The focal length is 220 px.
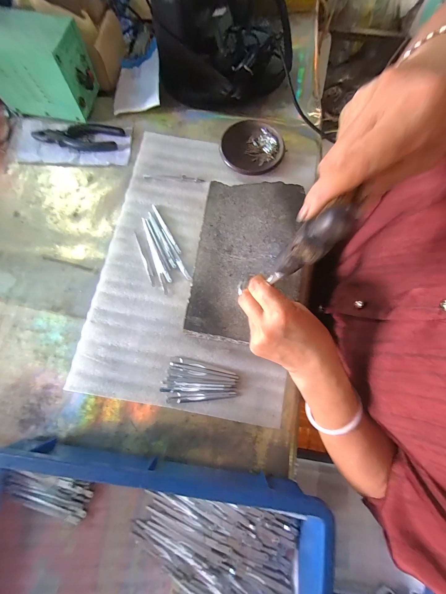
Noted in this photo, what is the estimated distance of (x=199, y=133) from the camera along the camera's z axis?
421 mm

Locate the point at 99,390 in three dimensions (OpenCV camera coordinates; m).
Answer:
(-0.184, 0.140, 0.330)

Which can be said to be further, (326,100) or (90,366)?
(326,100)

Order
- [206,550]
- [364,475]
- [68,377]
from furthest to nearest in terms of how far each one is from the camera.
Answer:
[68,377]
[206,550]
[364,475]

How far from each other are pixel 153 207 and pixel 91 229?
11.5 cm

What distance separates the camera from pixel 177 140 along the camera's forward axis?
1.368 feet

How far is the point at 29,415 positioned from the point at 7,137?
0.514 m

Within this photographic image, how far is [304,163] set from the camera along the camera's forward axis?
1.316 ft

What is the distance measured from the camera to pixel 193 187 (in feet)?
1.301

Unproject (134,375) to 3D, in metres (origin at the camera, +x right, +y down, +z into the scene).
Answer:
(-0.136, 0.120, 0.338)

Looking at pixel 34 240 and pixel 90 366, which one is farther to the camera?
pixel 34 240

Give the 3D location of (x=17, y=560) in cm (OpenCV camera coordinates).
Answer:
(-26.6, 34.2, 28.7)

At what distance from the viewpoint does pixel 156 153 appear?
1.358 feet

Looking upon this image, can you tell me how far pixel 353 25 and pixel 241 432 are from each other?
1731 millimetres

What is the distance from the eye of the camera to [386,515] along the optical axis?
22.5 centimetres

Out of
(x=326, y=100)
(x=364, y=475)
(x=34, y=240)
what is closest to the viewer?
(x=364, y=475)

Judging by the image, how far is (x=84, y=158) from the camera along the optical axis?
1.350ft

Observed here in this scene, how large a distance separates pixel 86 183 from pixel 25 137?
0.514ft

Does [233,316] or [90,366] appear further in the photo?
[90,366]

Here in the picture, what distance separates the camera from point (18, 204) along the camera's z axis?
39.5cm

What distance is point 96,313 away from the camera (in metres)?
0.353

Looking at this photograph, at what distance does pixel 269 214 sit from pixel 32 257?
1.315 ft

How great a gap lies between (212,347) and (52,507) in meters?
0.286
